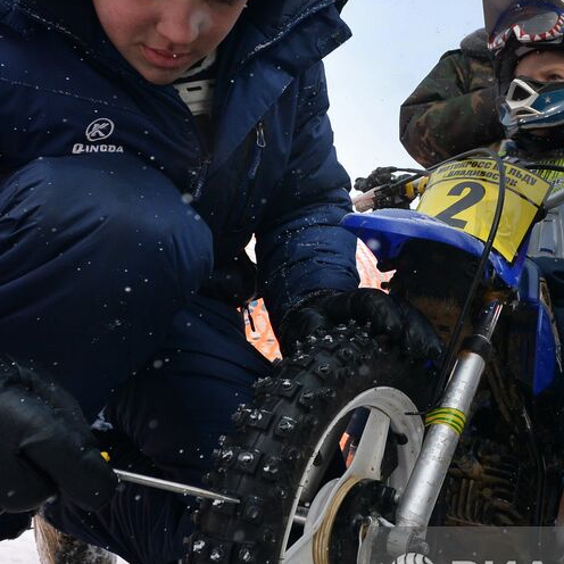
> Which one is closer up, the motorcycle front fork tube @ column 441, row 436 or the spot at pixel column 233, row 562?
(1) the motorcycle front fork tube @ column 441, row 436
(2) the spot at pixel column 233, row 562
(2) the spot at pixel column 233, row 562
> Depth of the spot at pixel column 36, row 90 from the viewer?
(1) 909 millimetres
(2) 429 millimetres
(1) 909 millimetres
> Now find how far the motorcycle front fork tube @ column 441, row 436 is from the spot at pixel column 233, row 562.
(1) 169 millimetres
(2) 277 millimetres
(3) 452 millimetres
(2) 277 millimetres
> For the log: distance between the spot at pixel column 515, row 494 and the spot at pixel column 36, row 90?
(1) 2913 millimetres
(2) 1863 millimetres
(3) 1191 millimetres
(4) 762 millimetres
(4) 762 millimetres
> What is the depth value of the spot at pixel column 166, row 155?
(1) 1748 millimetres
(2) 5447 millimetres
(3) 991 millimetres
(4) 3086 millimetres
(3) 991 millimetres
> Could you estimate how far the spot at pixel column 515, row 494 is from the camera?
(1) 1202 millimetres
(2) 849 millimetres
(1) 1202 millimetres
